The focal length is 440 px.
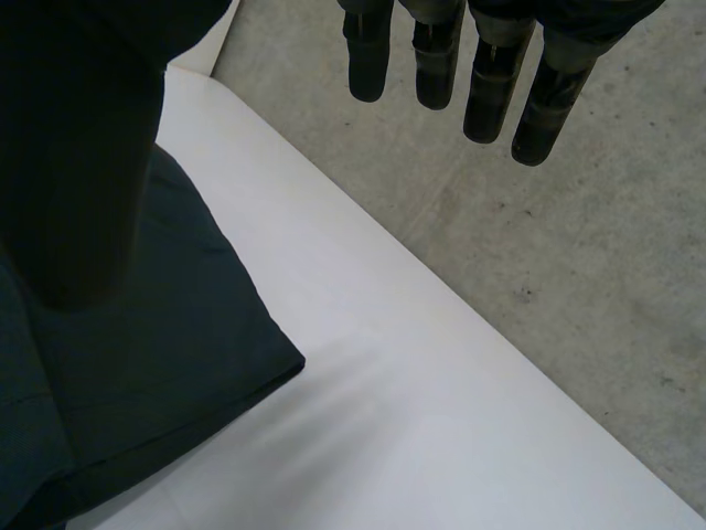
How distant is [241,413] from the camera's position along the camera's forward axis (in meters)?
0.296

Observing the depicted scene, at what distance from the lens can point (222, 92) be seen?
35.08 inches

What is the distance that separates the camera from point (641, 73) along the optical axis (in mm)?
540

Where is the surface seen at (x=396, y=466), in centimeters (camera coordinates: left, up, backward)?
(-3.7, -16.2, -34.2)

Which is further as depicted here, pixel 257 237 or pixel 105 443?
pixel 257 237

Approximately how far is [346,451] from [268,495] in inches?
3.07

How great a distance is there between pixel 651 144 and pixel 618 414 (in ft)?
1.197

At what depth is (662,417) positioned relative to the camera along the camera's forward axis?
22.43 inches

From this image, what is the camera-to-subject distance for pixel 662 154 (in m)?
0.538

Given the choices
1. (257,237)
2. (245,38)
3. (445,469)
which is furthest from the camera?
(245,38)

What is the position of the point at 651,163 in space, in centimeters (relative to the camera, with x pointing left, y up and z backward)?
(-38.3, 12.3, -54.5)

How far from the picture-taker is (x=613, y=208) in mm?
573

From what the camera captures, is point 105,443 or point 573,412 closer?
point 105,443

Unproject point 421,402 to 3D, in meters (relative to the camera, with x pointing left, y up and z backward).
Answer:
(-0.071, -0.138, -0.426)

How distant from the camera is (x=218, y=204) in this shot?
54.0 centimetres

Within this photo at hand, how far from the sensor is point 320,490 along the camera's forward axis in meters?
0.289

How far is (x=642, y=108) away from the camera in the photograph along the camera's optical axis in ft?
1.783

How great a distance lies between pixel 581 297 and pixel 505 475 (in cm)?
30.6

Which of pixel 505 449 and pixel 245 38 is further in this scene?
pixel 245 38

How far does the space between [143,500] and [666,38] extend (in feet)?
2.293

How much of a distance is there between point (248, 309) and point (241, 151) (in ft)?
1.414

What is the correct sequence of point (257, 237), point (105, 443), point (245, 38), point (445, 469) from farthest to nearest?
point (245, 38), point (257, 237), point (445, 469), point (105, 443)

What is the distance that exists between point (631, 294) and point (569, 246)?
0.322ft
